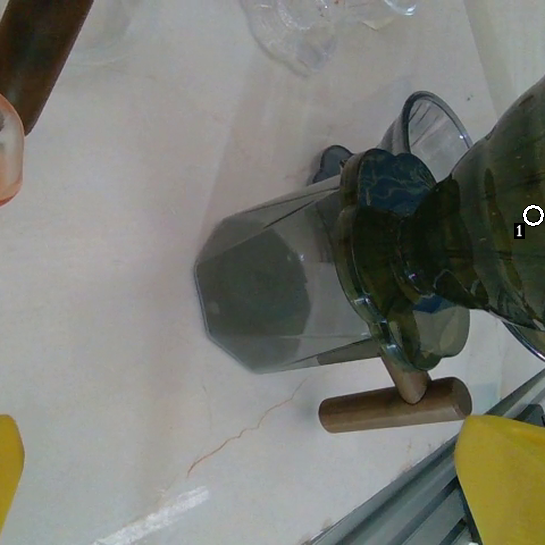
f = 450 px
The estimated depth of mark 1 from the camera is 11.8 centimetres.
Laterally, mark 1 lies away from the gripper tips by 7.8 centimetres to the right.
